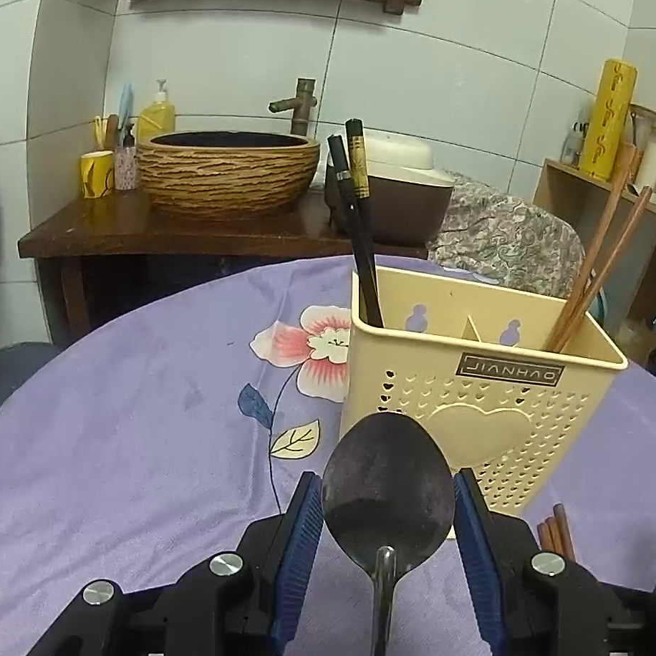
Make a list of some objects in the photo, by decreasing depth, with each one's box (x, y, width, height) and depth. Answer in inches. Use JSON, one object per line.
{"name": "yellow pump bottle", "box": [135, 79, 41, 65], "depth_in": 32.6}
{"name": "yellow cup", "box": [79, 150, 36, 49], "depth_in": 30.1}
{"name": "woven round basin", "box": [136, 131, 183, 88], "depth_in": 25.6}
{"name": "wooden chopstick", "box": [542, 145, 94, 207], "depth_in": 10.1}
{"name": "cream plastic utensil holder", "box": [341, 267, 287, 248], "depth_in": 7.5}

